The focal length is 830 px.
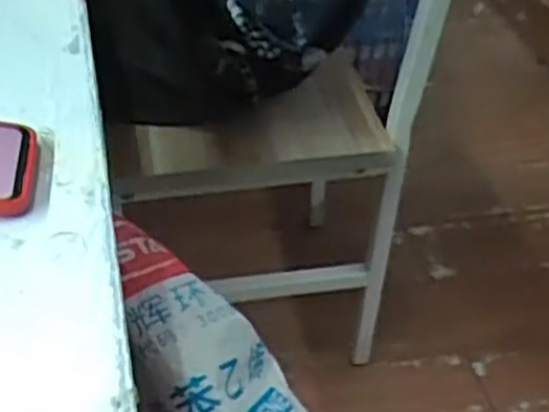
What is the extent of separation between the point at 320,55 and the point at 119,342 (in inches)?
24.92

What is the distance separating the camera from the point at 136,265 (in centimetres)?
82.5

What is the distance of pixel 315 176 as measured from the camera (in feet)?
3.31

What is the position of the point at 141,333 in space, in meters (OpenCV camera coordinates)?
(-0.130, 0.125, 0.801)

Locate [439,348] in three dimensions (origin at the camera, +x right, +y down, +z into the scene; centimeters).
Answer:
(25.7, 22.4, 131.3)

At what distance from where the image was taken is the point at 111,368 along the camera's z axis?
1.230ft

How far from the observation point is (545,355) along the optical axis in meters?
1.32

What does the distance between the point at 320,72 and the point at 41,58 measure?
0.45 metres

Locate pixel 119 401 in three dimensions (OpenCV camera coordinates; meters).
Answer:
(-0.068, 0.086, 0.357)

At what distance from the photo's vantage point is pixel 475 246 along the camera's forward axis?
143.9 centimetres

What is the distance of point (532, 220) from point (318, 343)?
452 mm

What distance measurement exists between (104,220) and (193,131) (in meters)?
0.53

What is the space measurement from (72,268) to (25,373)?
0.06 metres

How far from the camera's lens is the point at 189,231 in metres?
1.44

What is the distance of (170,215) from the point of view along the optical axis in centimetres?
139.9

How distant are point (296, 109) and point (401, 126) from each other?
5.25 inches

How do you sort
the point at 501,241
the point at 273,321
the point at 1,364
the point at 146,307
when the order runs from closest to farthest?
the point at 1,364 < the point at 146,307 < the point at 273,321 < the point at 501,241

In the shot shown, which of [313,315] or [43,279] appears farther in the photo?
[313,315]

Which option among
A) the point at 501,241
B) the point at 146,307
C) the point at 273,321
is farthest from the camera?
the point at 501,241

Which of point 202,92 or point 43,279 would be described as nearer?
point 43,279

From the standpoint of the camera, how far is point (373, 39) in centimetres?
140.6

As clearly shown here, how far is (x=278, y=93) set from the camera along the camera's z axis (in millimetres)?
1001

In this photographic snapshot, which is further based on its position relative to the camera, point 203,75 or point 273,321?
point 273,321
